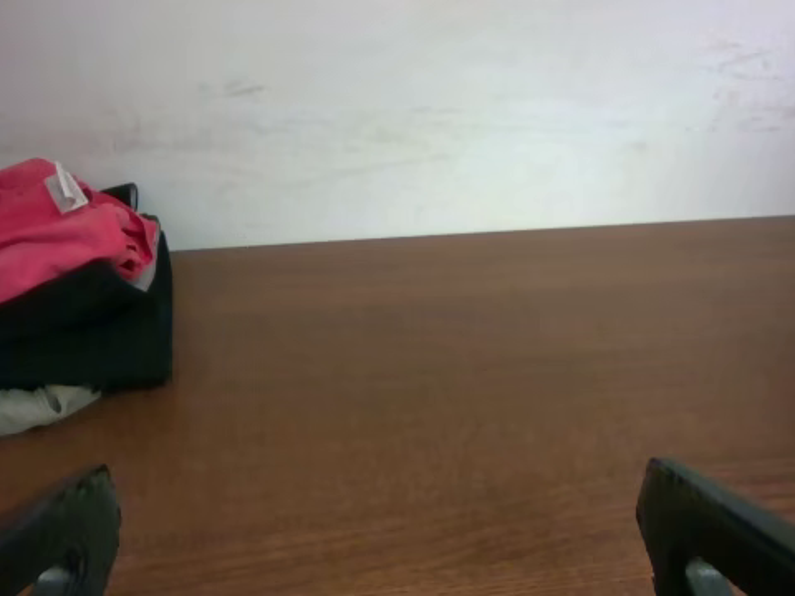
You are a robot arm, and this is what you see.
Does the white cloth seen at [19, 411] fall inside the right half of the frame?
no

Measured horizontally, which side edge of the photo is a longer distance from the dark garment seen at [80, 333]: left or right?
right

